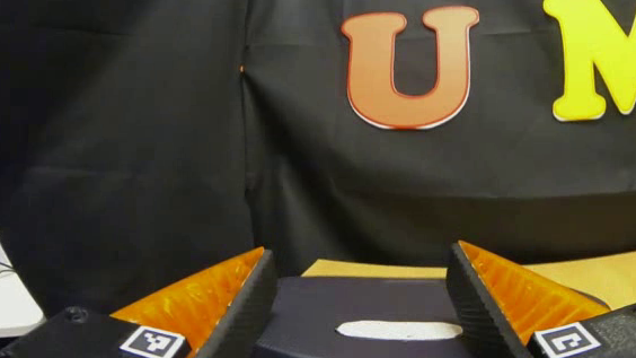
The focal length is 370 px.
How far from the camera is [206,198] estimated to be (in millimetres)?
866

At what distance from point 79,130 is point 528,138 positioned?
943 millimetres

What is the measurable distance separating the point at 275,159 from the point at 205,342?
0.824 meters

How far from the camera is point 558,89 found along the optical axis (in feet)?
1.817

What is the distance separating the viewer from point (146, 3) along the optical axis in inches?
27.33

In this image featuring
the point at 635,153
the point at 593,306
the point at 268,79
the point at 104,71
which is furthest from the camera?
the point at 268,79

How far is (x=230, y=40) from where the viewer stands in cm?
85.1

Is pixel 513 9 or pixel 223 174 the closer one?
pixel 513 9

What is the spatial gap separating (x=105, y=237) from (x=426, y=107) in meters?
0.798

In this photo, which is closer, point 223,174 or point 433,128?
point 433,128

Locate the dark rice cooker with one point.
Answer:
(371, 357)

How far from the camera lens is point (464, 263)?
0.425 ft

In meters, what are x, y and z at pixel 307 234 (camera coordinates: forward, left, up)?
(0.901, 0.029, -0.160)

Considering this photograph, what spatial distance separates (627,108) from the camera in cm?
48.1

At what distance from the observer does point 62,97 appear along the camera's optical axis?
63.0cm

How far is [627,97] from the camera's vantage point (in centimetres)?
47.5

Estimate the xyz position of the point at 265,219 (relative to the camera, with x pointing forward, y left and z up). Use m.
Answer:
(0.927, 0.137, -0.123)

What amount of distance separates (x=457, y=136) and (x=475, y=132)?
1.48 inches
